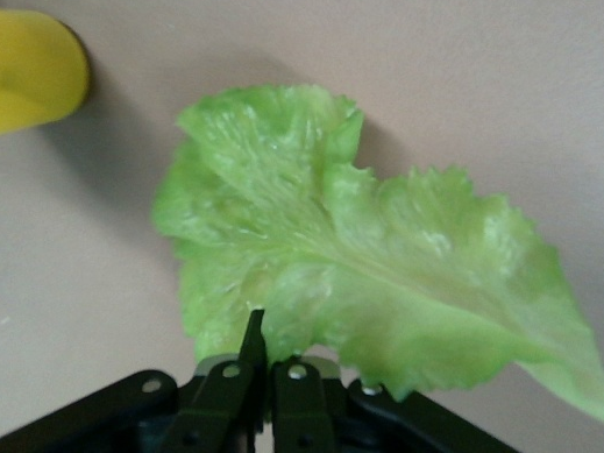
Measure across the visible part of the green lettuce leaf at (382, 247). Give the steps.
True size ≈ 13.7 cm
Edge pixels: (155, 203), (567, 283)
Size in the image = √((567 − 155)² + (283 − 203)²) = 420 px
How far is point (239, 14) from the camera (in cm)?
17.9
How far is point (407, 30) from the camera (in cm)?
17.0
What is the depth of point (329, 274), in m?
0.133
